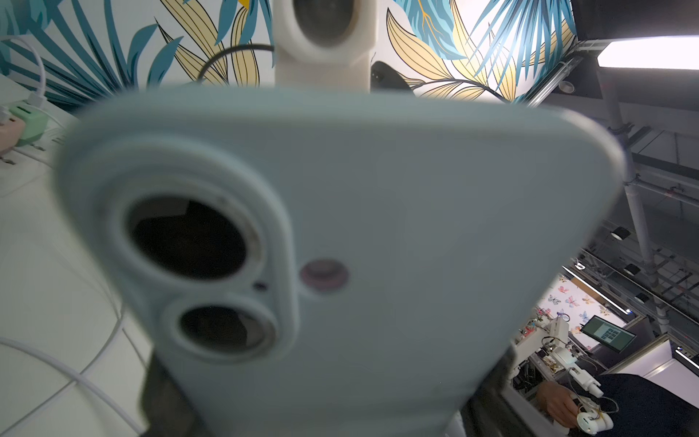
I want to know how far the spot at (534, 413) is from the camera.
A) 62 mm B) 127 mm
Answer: A
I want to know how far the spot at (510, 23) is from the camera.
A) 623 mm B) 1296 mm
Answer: A
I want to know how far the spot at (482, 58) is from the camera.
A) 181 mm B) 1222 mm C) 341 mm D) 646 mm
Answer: D
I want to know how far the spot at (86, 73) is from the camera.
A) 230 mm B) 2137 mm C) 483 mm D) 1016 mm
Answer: C
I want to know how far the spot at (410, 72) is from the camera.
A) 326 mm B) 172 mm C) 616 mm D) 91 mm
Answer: C
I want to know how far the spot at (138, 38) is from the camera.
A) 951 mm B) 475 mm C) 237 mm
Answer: B
